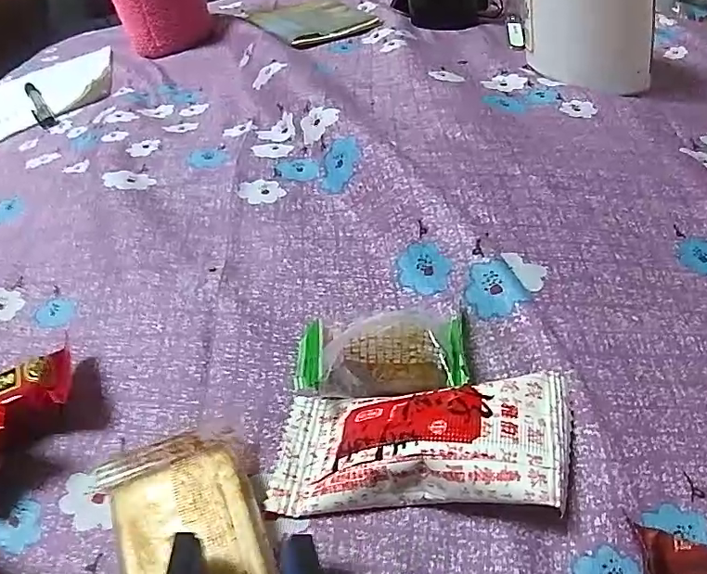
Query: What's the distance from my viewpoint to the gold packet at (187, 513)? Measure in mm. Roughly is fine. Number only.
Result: 125
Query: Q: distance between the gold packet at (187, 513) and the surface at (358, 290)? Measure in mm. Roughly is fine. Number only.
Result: 98
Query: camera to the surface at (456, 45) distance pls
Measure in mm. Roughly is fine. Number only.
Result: 382
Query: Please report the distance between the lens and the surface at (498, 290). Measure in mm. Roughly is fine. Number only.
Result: 167
